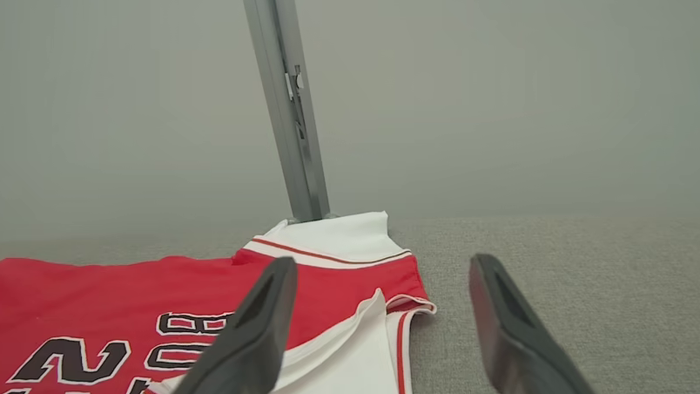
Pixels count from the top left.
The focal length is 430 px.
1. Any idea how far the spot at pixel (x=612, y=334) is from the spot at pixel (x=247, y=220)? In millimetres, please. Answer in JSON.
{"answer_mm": 662}
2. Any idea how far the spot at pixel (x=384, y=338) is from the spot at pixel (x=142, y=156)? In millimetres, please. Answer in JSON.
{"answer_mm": 694}
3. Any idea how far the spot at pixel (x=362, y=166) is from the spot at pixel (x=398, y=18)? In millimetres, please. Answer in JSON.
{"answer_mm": 235}
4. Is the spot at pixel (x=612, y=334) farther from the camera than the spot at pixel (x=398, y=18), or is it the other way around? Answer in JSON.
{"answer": "spot at pixel (x=398, y=18)"}
